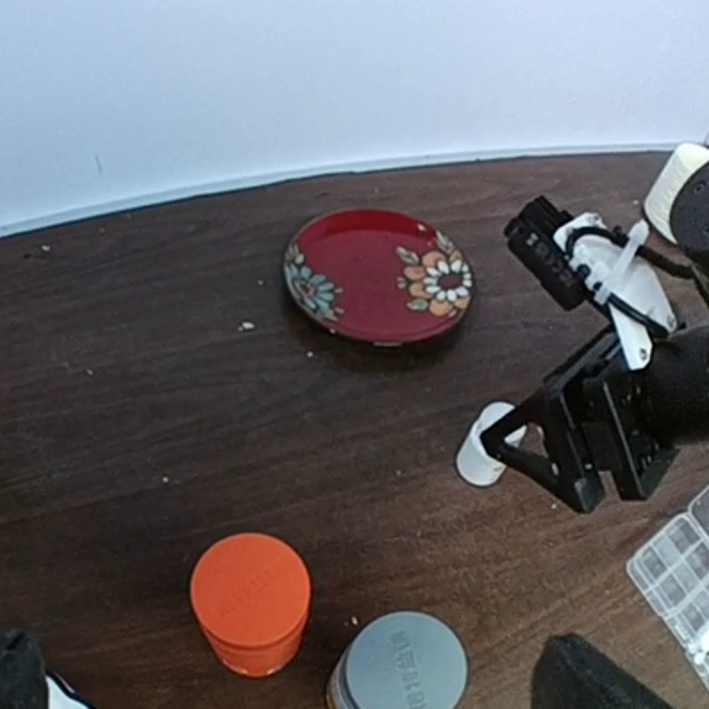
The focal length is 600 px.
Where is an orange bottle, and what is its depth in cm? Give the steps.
Position in the image: (252, 579)
Edges: (193, 605), (308, 605)
Apparent size = 308 - 193 = 115 px
Real size ~ 4.8 cm
Depth = focal length * real size / apparent size = 600 * 4.8 / 115 = 25.0 cm
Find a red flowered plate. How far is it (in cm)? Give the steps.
Position in the image: (379, 277)
Edges: (284, 276), (472, 276)
Apparent size = 472 - 284 = 188 px
Real size ~ 15.8 cm
Depth = focal length * real size / apparent size = 600 * 15.8 / 188 = 50.4 cm
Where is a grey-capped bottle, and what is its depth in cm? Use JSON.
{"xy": [399, 679], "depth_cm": 22.0}
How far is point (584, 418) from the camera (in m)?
0.254
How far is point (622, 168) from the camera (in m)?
0.640
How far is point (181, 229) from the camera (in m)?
0.537
